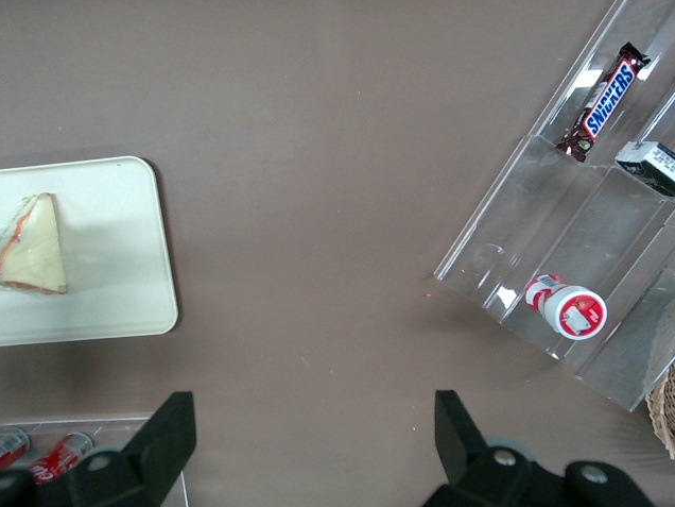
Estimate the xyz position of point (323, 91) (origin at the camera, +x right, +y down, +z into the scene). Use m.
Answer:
(-0.019, -0.215, 0.559)

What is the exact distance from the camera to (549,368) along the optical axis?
0.604 meters

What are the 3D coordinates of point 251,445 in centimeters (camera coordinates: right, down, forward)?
(-13.5, 30.0, 66.4)

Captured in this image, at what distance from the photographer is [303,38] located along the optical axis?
550mm

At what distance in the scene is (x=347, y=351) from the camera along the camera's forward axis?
2.043ft

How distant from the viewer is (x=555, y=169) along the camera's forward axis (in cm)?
55.0

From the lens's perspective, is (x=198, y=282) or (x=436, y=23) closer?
(x=436, y=23)

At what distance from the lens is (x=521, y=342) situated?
599 mm

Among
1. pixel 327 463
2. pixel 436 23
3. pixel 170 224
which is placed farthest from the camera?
pixel 327 463

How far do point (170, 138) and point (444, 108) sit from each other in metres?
0.375

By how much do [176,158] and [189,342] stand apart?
27.1 centimetres

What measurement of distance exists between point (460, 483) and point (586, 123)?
1.658ft

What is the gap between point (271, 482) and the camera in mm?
673

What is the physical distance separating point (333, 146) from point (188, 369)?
0.398 metres

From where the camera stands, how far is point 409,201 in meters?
0.577

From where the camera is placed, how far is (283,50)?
55.4 centimetres

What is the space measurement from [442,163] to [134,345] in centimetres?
52.7

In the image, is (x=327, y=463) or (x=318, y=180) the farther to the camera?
(x=327, y=463)

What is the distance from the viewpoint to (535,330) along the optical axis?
22.91 inches

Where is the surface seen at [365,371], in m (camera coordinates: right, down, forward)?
(0.042, 0.175, 0.626)

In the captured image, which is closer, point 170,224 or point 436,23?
point 436,23

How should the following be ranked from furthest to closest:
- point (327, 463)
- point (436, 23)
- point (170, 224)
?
1. point (327, 463)
2. point (170, 224)
3. point (436, 23)

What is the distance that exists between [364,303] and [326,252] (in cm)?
9.2
